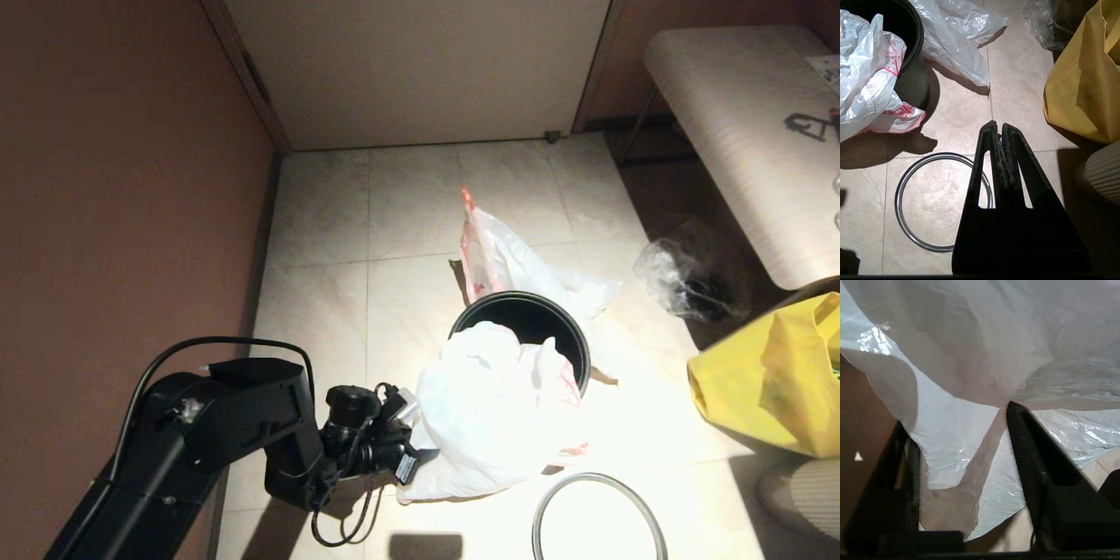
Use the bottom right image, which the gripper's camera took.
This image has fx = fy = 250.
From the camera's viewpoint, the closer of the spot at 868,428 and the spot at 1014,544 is the spot at 868,428.
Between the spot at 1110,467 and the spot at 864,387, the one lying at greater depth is the spot at 1110,467.
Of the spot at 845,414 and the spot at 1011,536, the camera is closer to the spot at 845,414.
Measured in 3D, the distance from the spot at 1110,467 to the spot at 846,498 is 443 mm.
